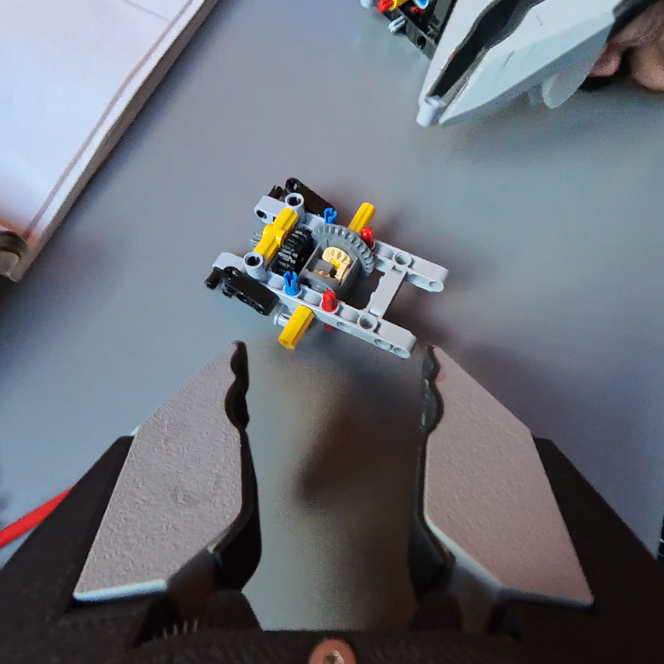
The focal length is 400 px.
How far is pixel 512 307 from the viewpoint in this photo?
0.197m

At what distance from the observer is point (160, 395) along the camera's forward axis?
15.2 centimetres

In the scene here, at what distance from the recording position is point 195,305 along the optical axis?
6.61 inches

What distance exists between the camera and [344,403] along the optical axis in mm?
164

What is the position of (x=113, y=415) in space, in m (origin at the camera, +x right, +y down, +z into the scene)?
(-0.080, 0.032, 0.146)

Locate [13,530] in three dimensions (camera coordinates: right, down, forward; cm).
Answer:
(-10.2, 6.4, 12.3)

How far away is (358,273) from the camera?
0.553 ft

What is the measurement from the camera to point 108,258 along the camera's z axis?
0.552 ft

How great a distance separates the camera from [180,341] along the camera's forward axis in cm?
16.1

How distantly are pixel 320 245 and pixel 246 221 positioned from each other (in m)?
0.042

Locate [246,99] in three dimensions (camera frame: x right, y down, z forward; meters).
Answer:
(-0.041, -0.108, 0.211)

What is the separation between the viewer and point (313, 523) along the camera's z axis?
0.474 feet

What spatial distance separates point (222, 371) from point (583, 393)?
168mm

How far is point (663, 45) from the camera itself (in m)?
0.229
